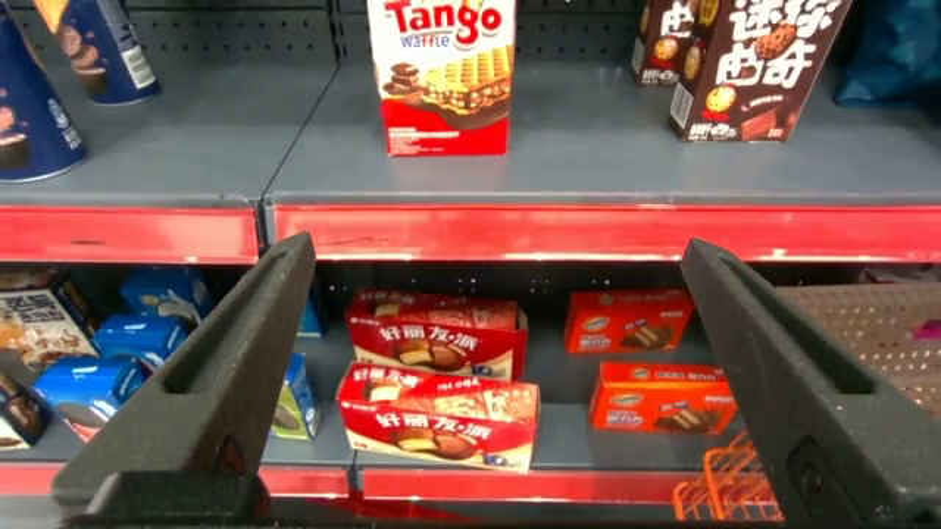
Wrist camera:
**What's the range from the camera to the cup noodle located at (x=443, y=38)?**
About 32.7 cm

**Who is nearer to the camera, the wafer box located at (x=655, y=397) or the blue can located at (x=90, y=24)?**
The blue can

